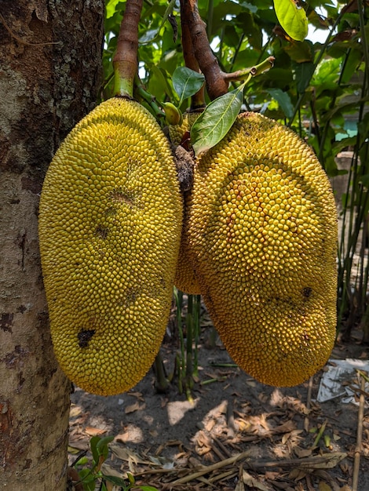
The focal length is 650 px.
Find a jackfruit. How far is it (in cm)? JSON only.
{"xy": [110, 245], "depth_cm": 84.6}
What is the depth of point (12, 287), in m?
0.889
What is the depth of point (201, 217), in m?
0.935
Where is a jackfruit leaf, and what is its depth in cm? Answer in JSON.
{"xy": [216, 120], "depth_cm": 92.0}
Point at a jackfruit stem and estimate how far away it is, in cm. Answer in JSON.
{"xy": [250, 70], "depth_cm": 97.6}
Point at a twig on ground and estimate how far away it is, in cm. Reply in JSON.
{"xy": [359, 436], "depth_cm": 157.3}
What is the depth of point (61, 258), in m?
0.851
